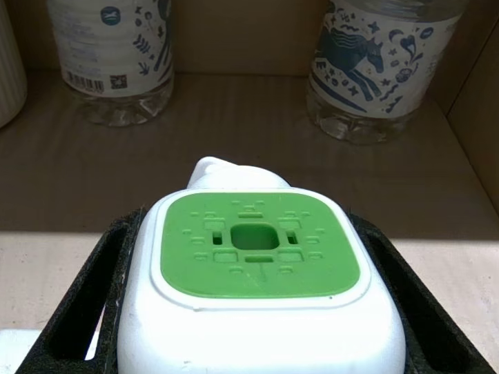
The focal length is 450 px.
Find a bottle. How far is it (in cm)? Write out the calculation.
Location: (113, 34)
Endpoints: (59, 58), (172, 53)
Span in pixels = sqrt((172 - 59)^2 + (58 - 53)^2) = 113 px
Physical span ≈ 6.3 cm
Depth = focal length * physical span / span in pixels = 450 * 6.3 / 113 = 25.1 cm
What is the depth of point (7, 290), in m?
0.20
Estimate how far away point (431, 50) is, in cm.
23.2
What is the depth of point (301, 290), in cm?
8.0
